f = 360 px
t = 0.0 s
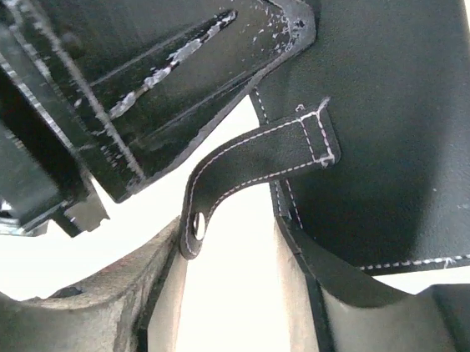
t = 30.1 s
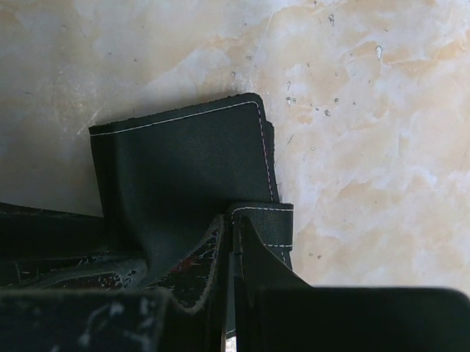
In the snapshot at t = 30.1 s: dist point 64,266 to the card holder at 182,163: 0.058 metres
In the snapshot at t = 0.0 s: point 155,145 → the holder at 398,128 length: 0.078 metres
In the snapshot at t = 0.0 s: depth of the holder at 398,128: 0.118 metres
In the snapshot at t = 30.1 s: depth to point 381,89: 0.179 metres
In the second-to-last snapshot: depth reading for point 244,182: 0.140 metres
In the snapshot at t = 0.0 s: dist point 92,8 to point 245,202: 0.116 metres
